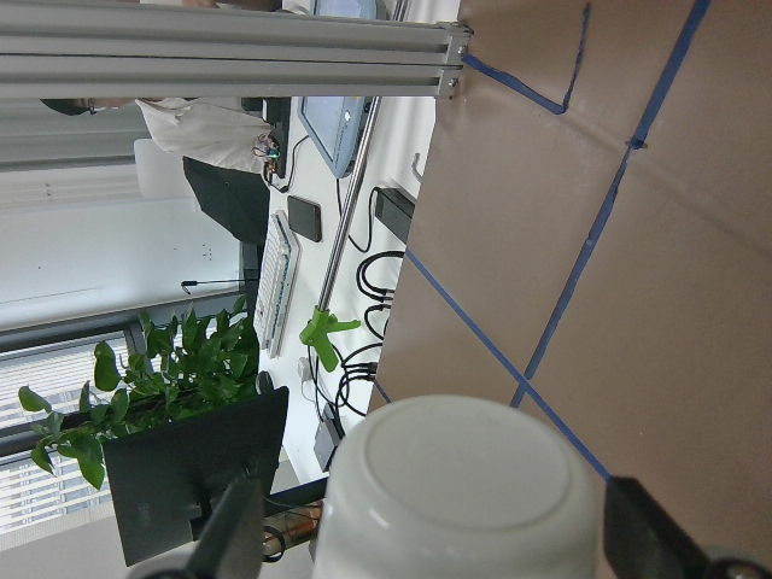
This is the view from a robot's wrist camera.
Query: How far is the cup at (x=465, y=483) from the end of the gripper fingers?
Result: 6 cm
